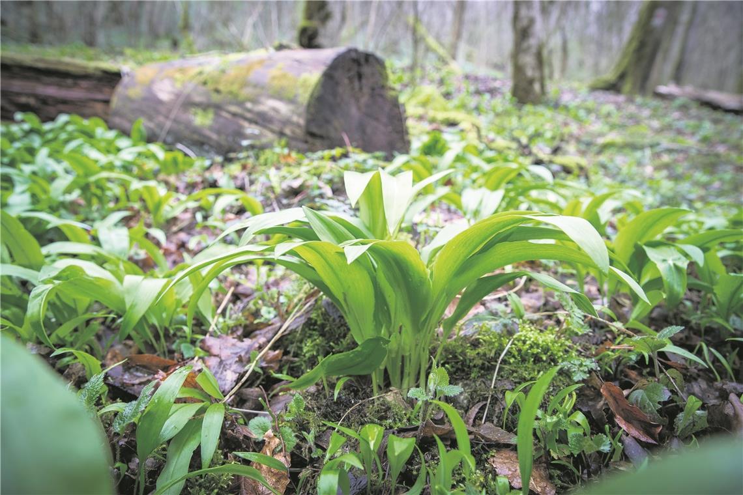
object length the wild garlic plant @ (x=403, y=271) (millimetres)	308
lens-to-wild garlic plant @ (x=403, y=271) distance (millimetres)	316
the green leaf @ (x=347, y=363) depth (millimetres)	333
